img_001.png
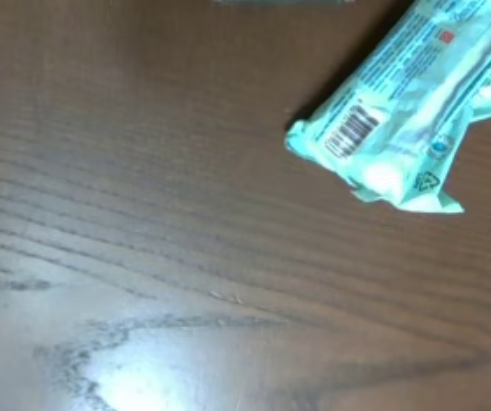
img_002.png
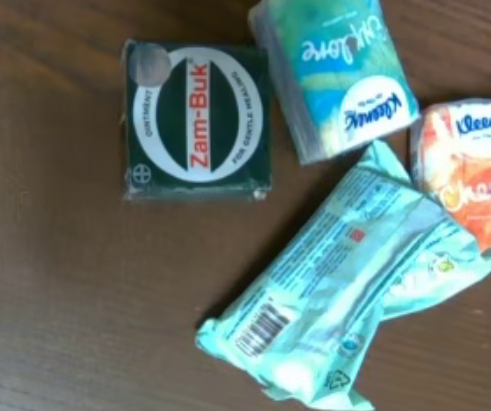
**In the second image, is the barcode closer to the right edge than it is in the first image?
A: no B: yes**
A

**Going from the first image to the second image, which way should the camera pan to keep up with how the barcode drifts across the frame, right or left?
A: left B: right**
A

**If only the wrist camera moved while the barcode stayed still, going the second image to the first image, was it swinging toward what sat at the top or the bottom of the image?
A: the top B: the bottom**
B

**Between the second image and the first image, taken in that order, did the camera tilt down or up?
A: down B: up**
A

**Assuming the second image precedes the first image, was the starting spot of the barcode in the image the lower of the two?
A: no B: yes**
B

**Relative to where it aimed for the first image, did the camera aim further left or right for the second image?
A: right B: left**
A

